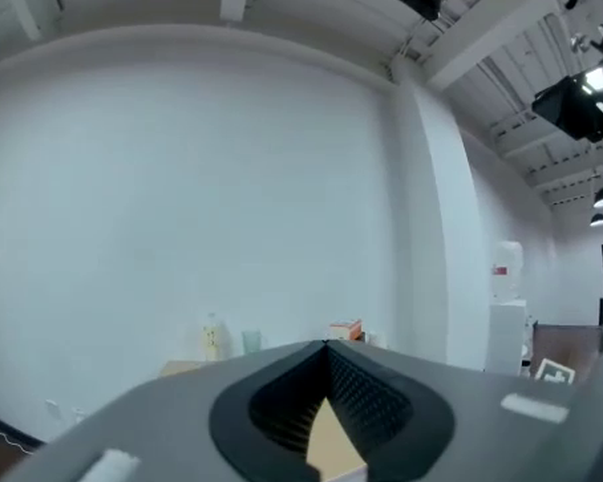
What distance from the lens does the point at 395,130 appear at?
1348 millimetres

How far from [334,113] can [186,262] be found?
1200 mm

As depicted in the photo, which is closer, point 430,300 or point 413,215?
point 430,300

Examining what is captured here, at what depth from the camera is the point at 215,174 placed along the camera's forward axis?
2.910 feet

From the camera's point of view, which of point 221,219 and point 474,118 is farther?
point 474,118

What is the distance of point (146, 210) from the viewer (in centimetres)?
76.9

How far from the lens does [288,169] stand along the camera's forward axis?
1008mm

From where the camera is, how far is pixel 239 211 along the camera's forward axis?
89.9 cm

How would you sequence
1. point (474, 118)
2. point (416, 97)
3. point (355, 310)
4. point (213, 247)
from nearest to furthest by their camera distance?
point (213, 247) → point (355, 310) → point (416, 97) → point (474, 118)

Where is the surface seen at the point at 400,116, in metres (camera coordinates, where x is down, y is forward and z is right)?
(-1.010, 1.338, 0.762)

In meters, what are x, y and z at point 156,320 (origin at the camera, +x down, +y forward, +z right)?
(0.323, 0.719, -0.613)

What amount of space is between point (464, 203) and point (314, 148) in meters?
1.089

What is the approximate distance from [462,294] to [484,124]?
2.485 metres

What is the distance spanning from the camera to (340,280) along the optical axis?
1003 millimetres

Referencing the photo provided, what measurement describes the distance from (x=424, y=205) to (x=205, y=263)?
4.204 feet

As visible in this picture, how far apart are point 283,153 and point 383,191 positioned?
65.9 cm

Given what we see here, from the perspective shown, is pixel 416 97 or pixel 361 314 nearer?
pixel 361 314

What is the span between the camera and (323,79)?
1197mm

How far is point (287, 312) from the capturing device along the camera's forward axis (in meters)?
0.893

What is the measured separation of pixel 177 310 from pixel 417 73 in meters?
2.419

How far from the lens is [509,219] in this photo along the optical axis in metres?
1.731

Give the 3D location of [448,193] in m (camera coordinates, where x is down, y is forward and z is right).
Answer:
(-0.322, 1.083, 0.941)

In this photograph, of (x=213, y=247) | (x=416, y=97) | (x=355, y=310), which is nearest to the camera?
(x=213, y=247)
